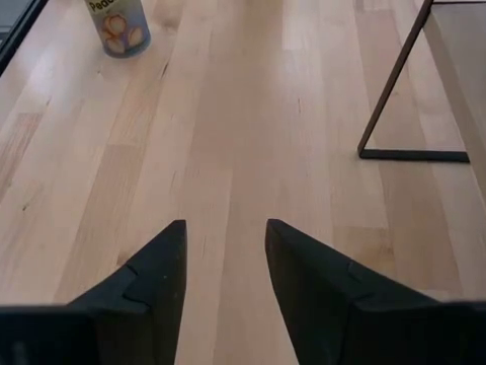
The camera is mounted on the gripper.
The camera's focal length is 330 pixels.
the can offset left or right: 10 cm left
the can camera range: 41 cm
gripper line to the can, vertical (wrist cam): 9 cm up
